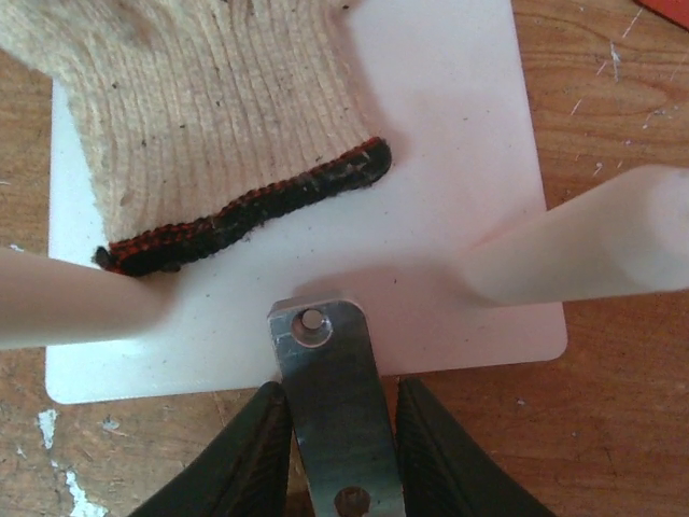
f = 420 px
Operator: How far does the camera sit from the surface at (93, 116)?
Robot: The camera is 0.093 metres from the surface at (93, 116).
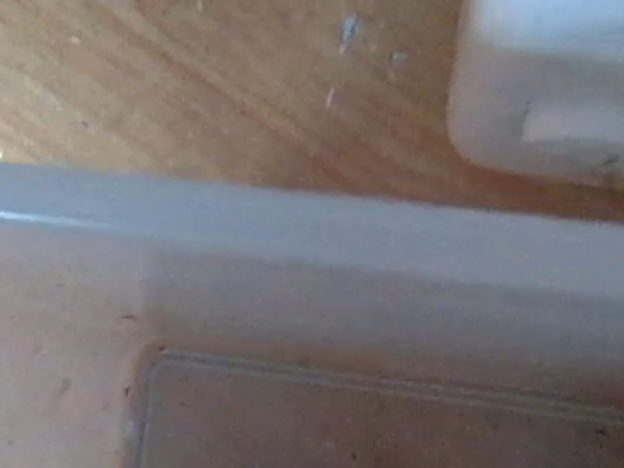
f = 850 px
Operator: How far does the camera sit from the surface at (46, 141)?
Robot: The camera is 0.117 metres from the surface at (46, 141).
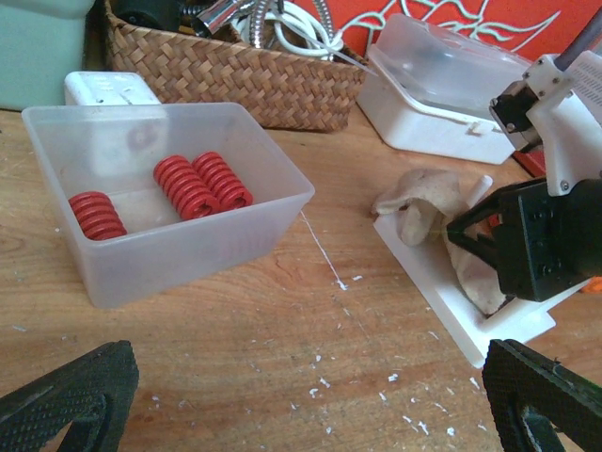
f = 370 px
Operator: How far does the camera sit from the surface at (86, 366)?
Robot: The camera is 0.076 metres from the surface at (86, 366).
